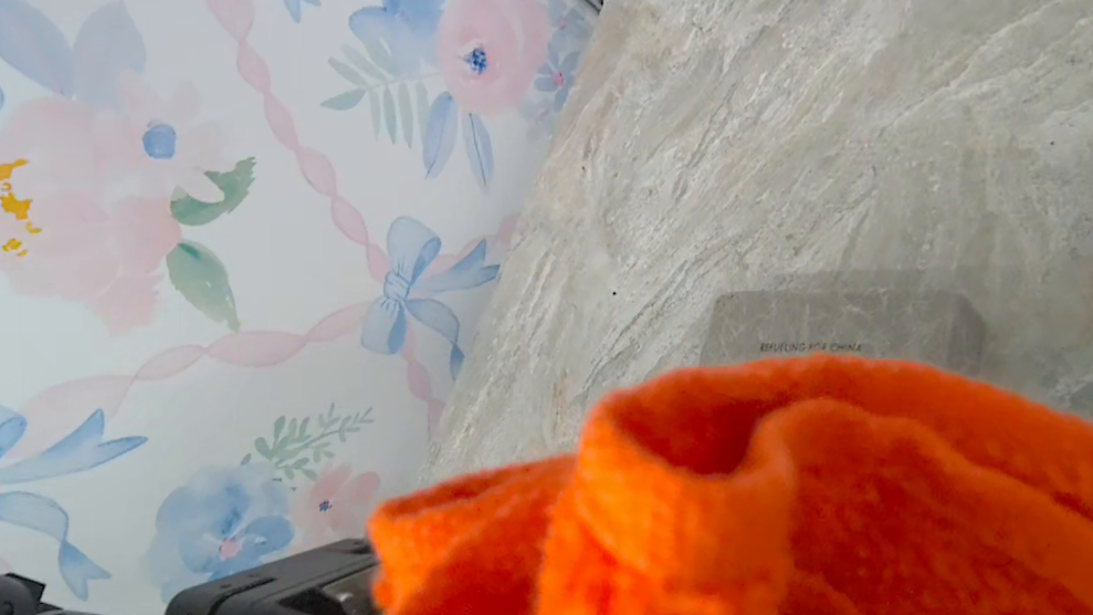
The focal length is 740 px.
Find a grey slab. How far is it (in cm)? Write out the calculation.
Position in the image: (842, 326)
Edge pixels: (708, 320), (988, 331)
Size in pixels = sqrt((988 - 708)^2 + (331 - 320)^2) = 280 px
True size ≈ 16.3 cm
Distance = focal length * true size / size in pixels = 740 * 16.3 / 280 = 43.1 cm
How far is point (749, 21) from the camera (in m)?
0.611
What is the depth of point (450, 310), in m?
0.851
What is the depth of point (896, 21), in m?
0.487
